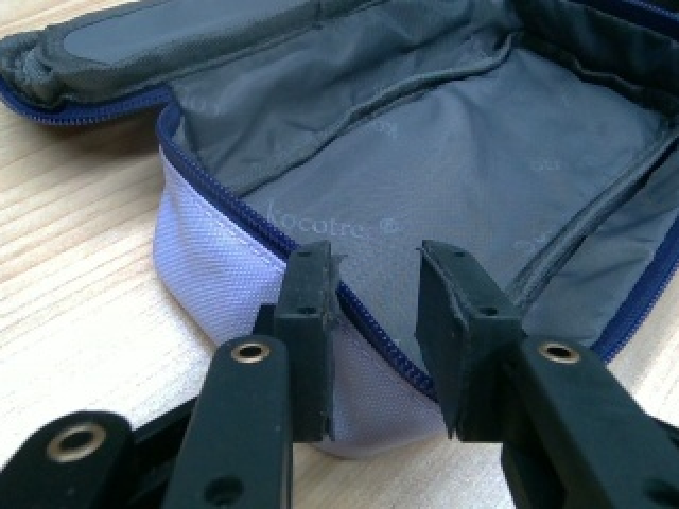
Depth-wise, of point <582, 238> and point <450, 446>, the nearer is point <450, 446>.
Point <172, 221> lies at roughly 0.130 metres from the camera.
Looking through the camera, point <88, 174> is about 0.160 metres away.
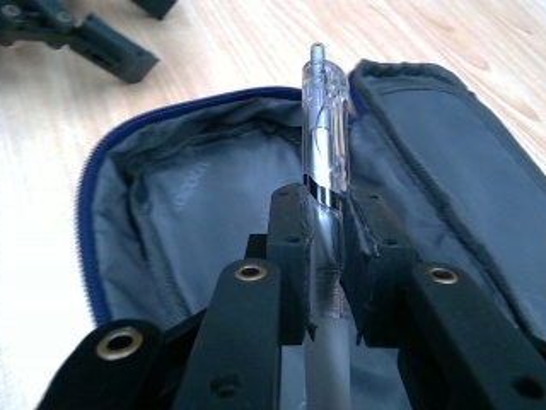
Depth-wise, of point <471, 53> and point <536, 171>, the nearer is point <536, 171>.
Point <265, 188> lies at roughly 0.188 metres from the camera.
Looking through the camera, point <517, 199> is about 0.177 metres away.
